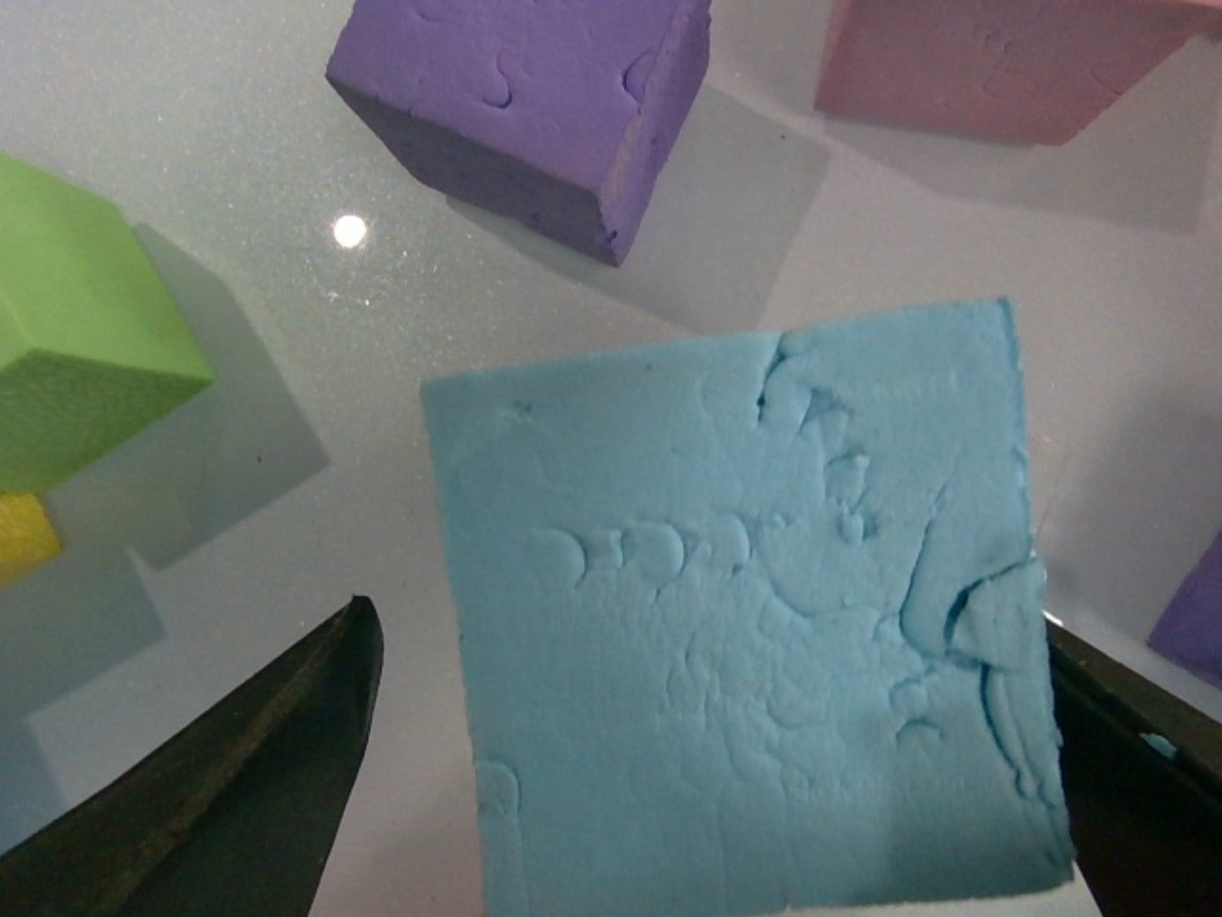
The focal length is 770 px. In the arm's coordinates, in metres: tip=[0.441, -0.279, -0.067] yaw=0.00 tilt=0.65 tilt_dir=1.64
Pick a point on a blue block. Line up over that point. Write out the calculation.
Blue block: at (764, 629)
Spot straight below the gripper: (676, 630)
Error right in the picture ≈ 0.007 m
Error up in the picture ≈ 0.002 m
Picture right, in the arm's axes = (cos(yaw), sin(yaw)) = (cos(0.00), sin(0.00)) = (1.000, 0.000)
Picture up, in the arm's axes = (-sin(yaw), cos(yaw)) = (0.000, 1.000)
Move = error right × picture right + error up × picture up = 0.007 × (1.000, 0.000) + 0.002 × (0.000, 1.000) = (0.007, 0.002) m
Target = tip + move = (0.441, -0.279) + (0.007, 0.002) = (0.448, -0.277) m
Distance to move = √(0.007² + 0.002²) = 0.007 m
Lined up to begin with (within 0.02 m)? 0.007 < 0.02, so yes
